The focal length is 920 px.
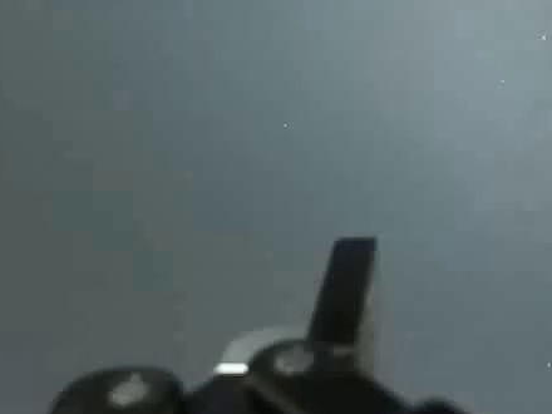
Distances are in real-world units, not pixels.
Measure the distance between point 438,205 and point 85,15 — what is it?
261mm

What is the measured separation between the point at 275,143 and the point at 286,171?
2.1 cm

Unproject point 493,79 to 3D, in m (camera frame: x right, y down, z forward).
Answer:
(0.141, -0.083, 0.586)

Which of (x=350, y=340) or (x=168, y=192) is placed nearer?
(x=350, y=340)

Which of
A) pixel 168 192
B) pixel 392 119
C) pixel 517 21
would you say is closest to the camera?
pixel 517 21

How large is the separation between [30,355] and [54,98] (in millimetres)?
217

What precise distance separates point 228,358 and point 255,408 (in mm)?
614

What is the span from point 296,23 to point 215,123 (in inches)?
3.61

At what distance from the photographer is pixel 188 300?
0.708 m

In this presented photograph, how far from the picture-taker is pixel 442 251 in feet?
2.139

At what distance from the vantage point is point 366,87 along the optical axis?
60.4 centimetres

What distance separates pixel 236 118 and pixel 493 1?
0.619 feet

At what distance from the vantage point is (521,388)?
2.286ft

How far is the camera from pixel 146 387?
0.114 m

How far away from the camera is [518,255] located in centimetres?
64.3

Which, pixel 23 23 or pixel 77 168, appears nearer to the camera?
pixel 23 23

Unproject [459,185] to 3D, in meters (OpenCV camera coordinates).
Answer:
(0.126, -0.015, 0.625)

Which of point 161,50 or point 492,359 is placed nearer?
point 161,50

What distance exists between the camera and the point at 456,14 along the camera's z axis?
571 mm

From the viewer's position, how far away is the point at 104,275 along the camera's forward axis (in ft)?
2.329

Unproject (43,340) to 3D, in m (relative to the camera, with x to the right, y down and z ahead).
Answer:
(-0.170, 0.099, 0.746)

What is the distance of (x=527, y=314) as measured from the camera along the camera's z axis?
0.665 meters

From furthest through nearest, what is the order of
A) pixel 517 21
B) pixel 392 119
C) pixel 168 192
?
1. pixel 168 192
2. pixel 392 119
3. pixel 517 21
